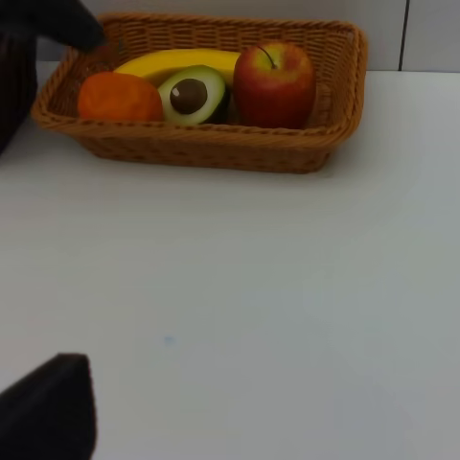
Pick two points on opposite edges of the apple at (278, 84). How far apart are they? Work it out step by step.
True span ≈ 8.0 cm
Endpoints: (233, 83), (315, 86)
Span in the image = √((315 − 233)² + (86 − 83)²) = 82 px
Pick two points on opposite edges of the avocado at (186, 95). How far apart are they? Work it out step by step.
True span ≈ 6.7 cm
Endpoints: (162, 98), (229, 92)
Span in the image = √((229 − 162)² + (98 − 92)²) = 67 px
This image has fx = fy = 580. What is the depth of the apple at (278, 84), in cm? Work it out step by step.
Depth = focal length × true span / span in the image = 580 × 8.0 / 82 = 56.6 cm
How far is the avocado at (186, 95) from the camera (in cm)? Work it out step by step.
Depth = focal length × true span / span in the image = 580 × 6.7 / 67 = 58.0 cm
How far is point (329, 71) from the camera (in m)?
0.662
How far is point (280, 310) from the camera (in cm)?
46.5
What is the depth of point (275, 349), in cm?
44.1
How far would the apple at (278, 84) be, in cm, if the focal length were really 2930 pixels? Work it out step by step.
Depth = focal length × true span / span in the image = 2930 × 8.0 / 82 = 285.9 cm
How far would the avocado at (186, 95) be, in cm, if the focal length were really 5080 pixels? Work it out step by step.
Depth = focal length × true span / span in the image = 5080 × 6.7 / 67 = 508.0 cm
